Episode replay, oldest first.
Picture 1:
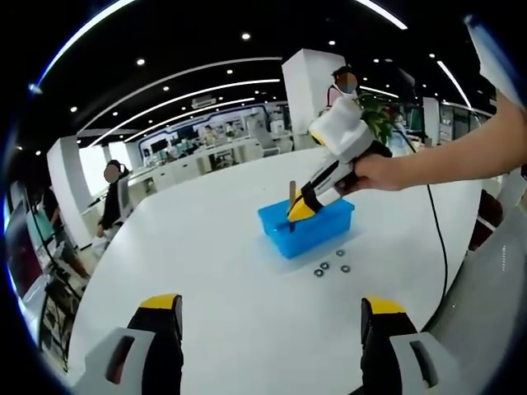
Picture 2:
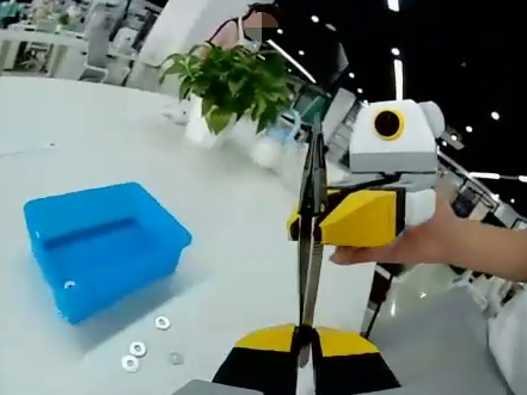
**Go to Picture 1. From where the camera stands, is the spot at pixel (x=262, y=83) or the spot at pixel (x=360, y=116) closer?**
The spot at pixel (x=360, y=116)

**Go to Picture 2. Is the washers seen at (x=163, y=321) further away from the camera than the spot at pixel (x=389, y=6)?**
Nope

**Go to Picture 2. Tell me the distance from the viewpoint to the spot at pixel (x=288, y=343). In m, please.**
0.09 metres

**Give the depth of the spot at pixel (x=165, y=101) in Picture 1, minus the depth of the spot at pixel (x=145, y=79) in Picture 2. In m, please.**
0.65 metres

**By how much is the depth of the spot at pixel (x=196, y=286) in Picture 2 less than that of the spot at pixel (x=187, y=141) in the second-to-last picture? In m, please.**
3.87 metres

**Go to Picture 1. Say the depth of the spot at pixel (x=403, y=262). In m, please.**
0.23 metres

